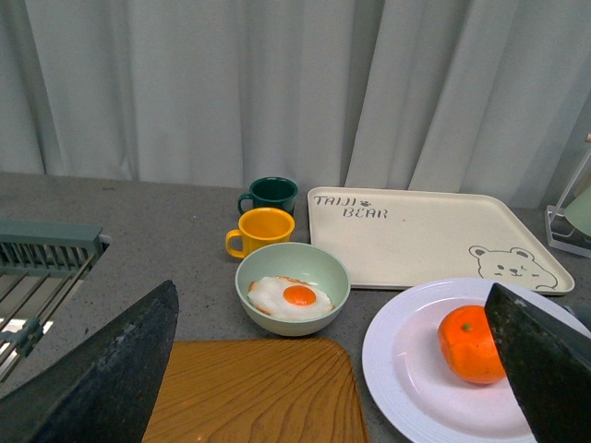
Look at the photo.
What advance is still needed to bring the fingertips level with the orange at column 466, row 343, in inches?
~7.0 in
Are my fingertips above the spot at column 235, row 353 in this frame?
Yep
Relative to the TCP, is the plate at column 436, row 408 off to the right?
Yep
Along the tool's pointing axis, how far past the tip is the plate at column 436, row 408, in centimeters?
~14.7 cm
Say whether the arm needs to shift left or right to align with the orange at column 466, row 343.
Right
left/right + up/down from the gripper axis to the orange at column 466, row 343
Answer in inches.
Right by 6.3 in, down by 8.5 in
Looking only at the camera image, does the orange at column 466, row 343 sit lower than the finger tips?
Yep
